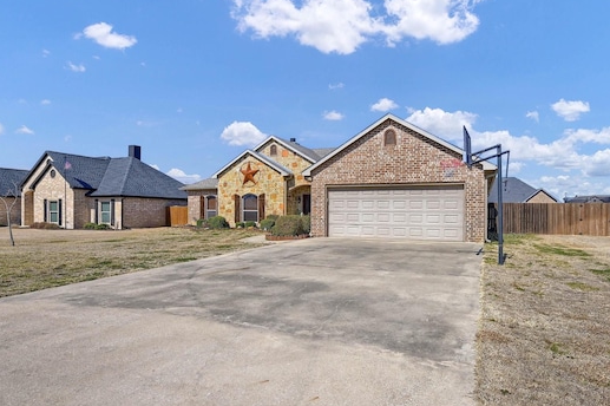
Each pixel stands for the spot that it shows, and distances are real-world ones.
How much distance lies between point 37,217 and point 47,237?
44.1 ft

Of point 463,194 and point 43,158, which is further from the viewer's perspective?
point 43,158

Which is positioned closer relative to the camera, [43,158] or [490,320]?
[490,320]

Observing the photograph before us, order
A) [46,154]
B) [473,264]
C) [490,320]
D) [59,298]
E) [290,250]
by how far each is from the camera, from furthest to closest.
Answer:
1. [46,154]
2. [290,250]
3. [473,264]
4. [59,298]
5. [490,320]

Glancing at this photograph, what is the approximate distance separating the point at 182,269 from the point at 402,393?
7.51 meters

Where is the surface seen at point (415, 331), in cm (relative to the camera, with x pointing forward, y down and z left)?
(462, 160, -139)

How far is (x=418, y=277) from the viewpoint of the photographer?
7899mm

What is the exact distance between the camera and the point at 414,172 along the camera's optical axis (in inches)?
635

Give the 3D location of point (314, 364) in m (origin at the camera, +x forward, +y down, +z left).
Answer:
(3.72, 1.60, -0.10)

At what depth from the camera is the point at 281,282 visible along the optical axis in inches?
303

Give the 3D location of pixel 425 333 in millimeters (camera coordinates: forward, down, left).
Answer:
(4527, 1596, -1478)

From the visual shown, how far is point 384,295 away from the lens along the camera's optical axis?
21.1 ft

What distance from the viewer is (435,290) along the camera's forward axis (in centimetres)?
672

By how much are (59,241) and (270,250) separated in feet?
39.0

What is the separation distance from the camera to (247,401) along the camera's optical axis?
305 centimetres

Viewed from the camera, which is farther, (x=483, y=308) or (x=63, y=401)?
(x=483, y=308)

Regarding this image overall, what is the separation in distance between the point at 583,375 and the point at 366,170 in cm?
1409

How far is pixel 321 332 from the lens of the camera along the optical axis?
4.68 meters

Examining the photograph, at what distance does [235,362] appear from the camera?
3.81 metres

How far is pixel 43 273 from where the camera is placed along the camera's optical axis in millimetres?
9440

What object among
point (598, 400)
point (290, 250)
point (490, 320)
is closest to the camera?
point (598, 400)

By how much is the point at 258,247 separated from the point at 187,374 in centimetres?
1115

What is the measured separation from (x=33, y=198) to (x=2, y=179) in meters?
7.55
